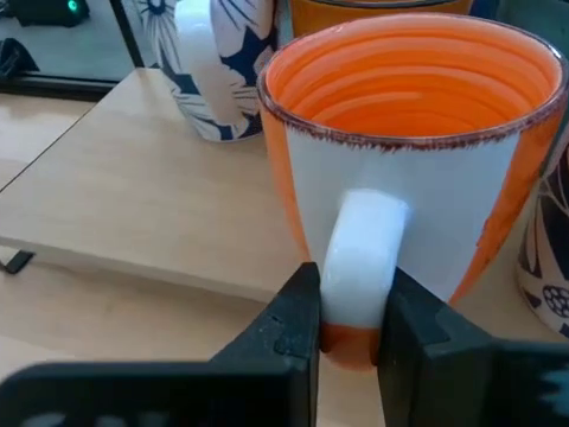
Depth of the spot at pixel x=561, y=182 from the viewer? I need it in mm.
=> 131 mm, roughly.
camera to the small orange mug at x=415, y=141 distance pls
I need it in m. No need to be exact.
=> It's roughly 0.09 m from the lens.
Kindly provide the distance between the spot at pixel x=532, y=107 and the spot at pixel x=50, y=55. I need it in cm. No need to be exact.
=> ~317 cm
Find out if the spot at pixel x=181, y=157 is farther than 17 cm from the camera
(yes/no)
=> yes
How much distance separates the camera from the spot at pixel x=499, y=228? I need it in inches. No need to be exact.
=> Its depth is about 4 in.
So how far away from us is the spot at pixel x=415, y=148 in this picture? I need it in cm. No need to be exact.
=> Close to 9 cm.
